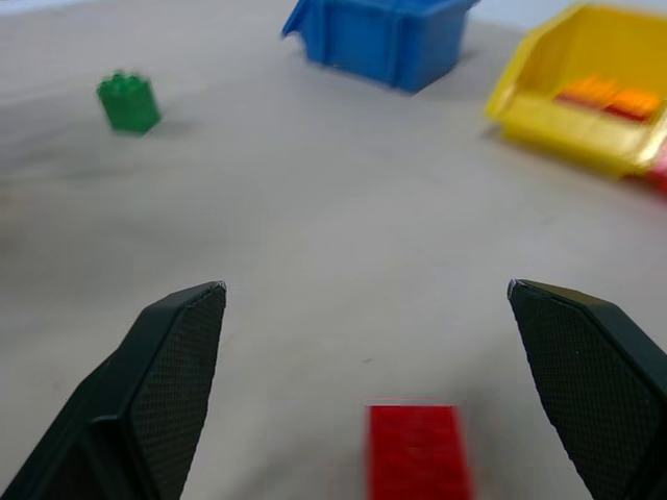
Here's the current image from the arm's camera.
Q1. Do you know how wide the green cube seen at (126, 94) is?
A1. 40 mm.

